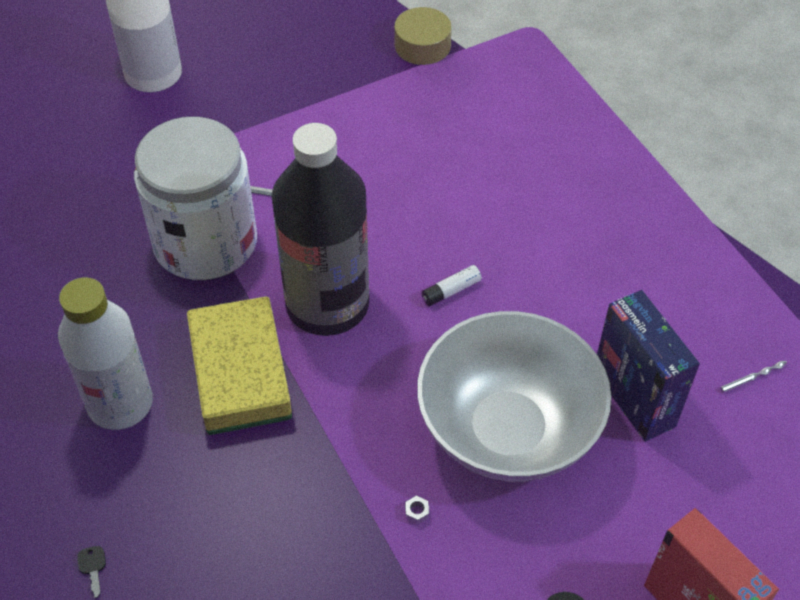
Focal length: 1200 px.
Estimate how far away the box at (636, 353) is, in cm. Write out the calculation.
Actual span ≈ 9.5 cm
Endpoints: (607, 312), (680, 414)
Span in pixels = √((680 − 607)² + (414 − 312)²) = 125 px
Distance = focal length × actual span / span in pixels = 1200 × 9.5 / 125 = 91.2 cm
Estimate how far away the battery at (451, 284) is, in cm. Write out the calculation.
Actual span ≈ 5.2 cm
Endpoints: (423, 299), (478, 272)
Span in pixels = √((478 − 423)² + (299 − 272)²) = 61 px
Distance = focal length × actual span / span in pixels = 1200 × 5.2 / 61 = 102.3 cm
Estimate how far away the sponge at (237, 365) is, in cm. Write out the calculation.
Actual span ≈ 6.5 cm
Endpoints: (196, 373), (281, 357)
Span in pixels = √((281 − 196)² + (373 − 357)²) = 86 px
Distance = focal length × actual span / span in pixels = 1200 × 6.5 / 86 = 90.7 cm
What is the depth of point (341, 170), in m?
0.846
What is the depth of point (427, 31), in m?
1.133
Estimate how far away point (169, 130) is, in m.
0.938
